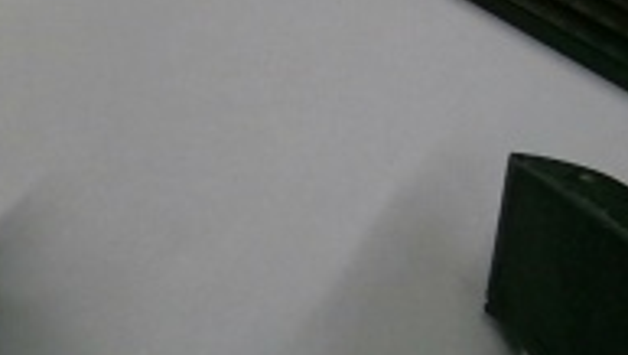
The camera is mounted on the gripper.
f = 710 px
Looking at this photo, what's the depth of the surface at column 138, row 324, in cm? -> 9.9 cm from the camera.
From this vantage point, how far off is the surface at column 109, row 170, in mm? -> Depth: 108 mm.
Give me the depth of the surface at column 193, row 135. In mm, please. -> About 114 mm from the camera.
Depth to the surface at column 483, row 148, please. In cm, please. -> It's about 12.2 cm away.
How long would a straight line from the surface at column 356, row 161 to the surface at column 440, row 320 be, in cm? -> Roughly 2.7 cm.
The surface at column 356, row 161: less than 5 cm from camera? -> Nope
